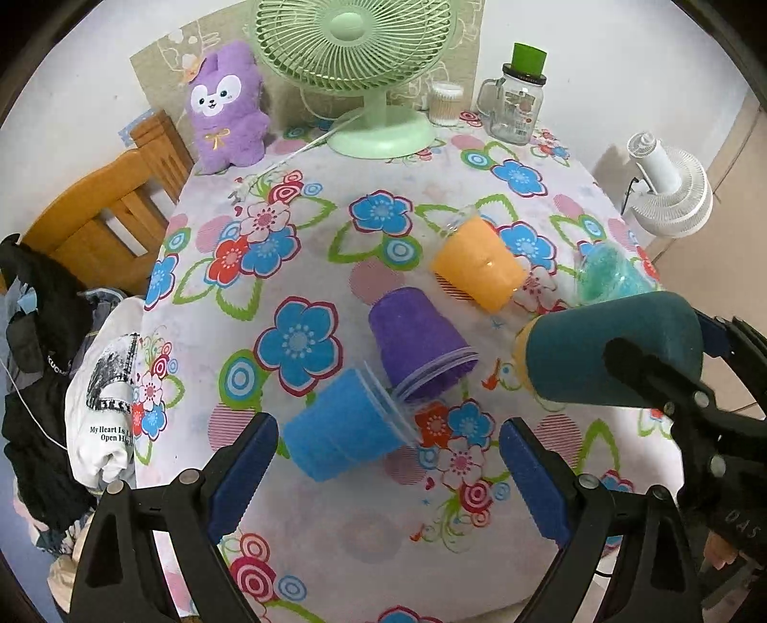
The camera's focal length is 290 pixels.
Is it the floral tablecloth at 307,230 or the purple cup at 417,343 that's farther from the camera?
The floral tablecloth sits farther back.
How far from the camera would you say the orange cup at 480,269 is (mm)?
The depth is 230 millimetres.
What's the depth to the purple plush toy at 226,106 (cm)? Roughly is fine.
I'd say 29 centimetres.
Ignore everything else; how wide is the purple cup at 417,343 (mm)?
Something like 58 millimetres.
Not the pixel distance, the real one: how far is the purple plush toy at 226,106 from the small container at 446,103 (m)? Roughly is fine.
It's about 0.35 metres.
